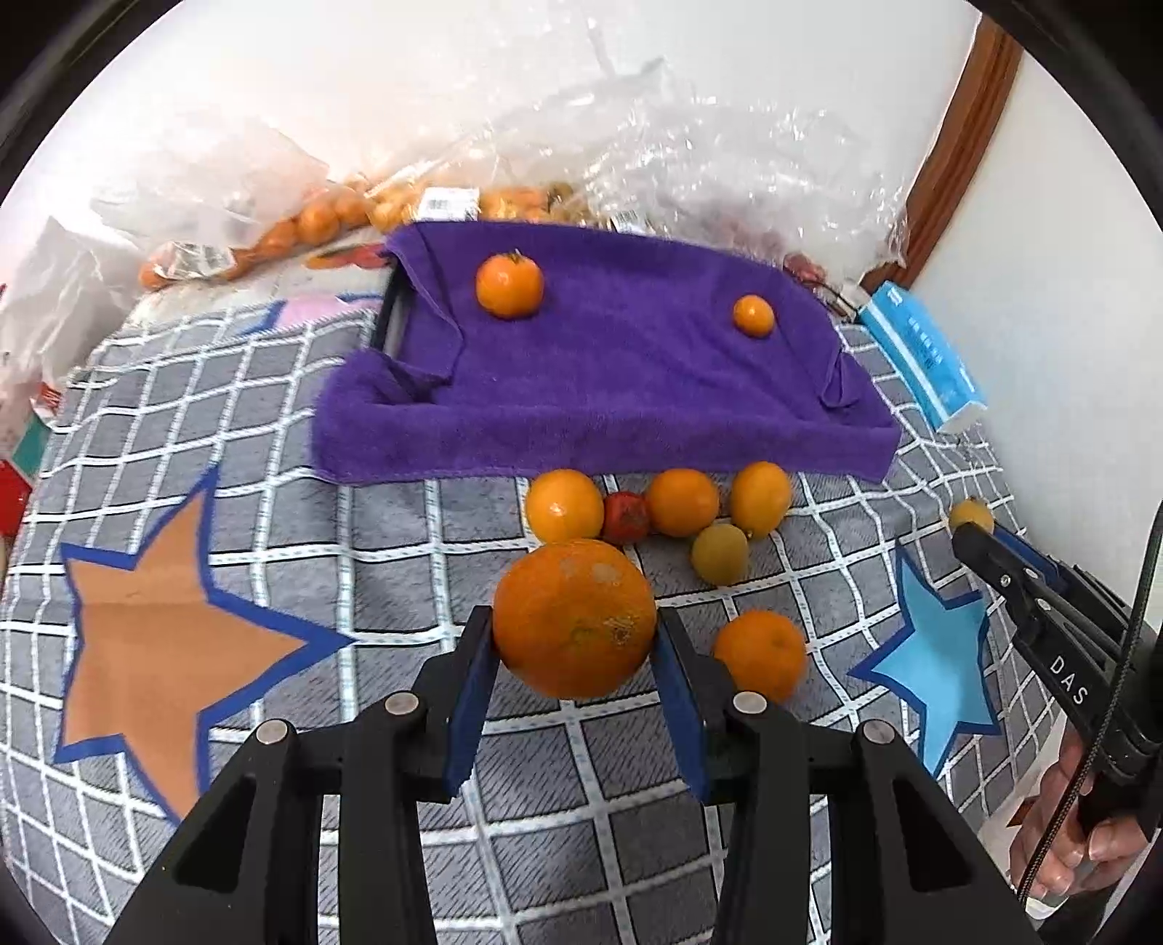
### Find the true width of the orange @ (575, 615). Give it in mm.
About 39 millimetres.

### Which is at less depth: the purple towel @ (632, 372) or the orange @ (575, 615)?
The orange sits closer.

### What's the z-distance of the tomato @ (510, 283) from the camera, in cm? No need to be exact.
It's about 24 centimetres away.

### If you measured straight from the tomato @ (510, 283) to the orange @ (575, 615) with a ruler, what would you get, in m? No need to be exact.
My estimate is 0.22 metres.

